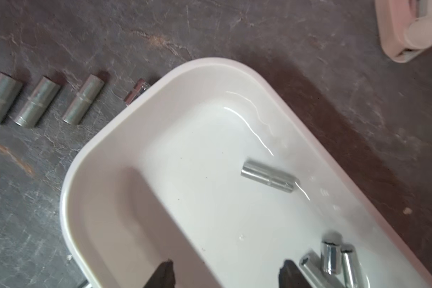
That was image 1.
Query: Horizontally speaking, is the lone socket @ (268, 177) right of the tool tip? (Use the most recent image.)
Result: yep
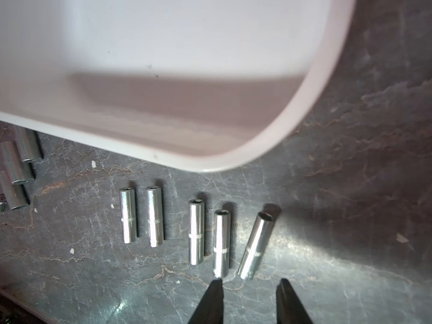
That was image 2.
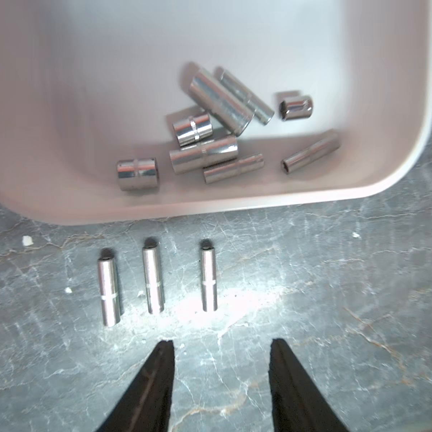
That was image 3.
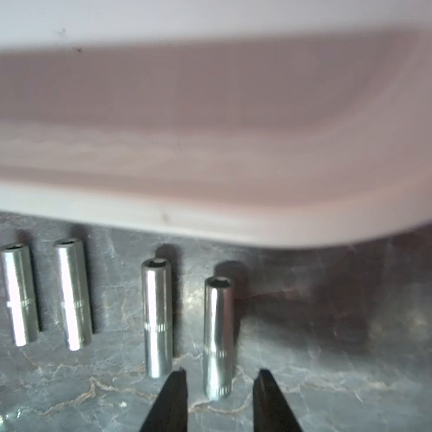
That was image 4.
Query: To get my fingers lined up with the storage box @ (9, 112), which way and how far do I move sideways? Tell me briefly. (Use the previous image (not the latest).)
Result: About 111mm to the left.
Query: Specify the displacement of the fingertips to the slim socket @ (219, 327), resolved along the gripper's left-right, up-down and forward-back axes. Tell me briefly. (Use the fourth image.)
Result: 0mm to the right, 1mm up and 25mm forward.
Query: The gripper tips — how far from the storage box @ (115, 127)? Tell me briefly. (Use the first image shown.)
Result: About 116mm.
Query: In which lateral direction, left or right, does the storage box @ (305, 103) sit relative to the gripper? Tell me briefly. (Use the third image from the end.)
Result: Right, that's it.
